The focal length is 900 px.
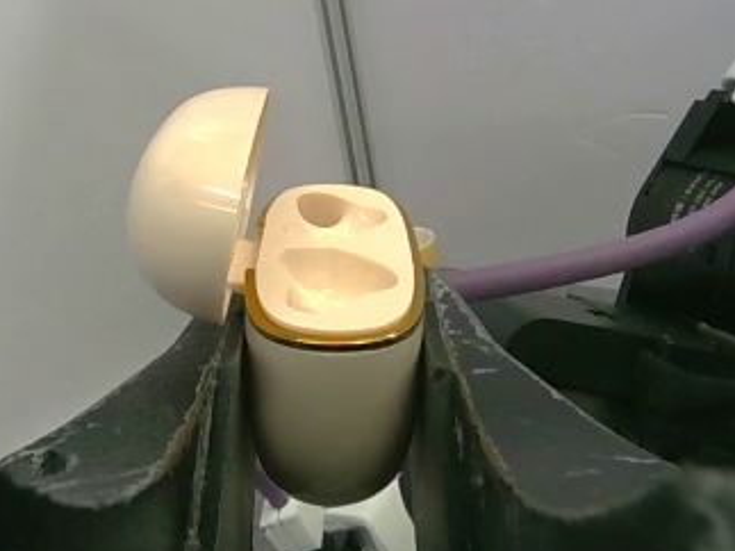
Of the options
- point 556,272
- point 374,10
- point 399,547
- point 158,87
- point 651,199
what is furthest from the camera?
point 374,10

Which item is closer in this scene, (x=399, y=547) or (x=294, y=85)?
(x=399, y=547)

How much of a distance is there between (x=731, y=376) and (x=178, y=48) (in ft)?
2.427

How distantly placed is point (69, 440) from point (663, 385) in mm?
195

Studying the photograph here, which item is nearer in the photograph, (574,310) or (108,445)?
(108,445)

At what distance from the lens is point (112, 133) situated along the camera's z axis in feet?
2.732

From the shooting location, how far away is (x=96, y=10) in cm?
80.2

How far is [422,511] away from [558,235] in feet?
2.803

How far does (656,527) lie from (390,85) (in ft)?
3.321

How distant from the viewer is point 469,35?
936 millimetres

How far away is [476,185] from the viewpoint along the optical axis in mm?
999

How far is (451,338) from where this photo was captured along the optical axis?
0.386 ft

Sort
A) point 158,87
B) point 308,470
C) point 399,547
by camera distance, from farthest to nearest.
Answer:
point 158,87
point 399,547
point 308,470

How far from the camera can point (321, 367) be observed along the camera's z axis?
11.1cm

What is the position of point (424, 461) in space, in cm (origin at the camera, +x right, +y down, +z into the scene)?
(0.7, 2.4, 11.8)

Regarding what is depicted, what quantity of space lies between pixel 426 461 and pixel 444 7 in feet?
2.903

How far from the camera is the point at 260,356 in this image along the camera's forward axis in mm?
116

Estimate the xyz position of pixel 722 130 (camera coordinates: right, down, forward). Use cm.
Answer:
(11.3, -4.6, 28.1)

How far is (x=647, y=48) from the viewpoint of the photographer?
82.0 centimetres

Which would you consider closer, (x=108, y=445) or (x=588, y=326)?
(x=108, y=445)

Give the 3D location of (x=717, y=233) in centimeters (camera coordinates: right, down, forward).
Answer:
(9.2, -1.1, 23.6)

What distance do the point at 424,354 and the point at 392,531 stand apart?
0.210 meters

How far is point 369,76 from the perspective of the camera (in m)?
1.041
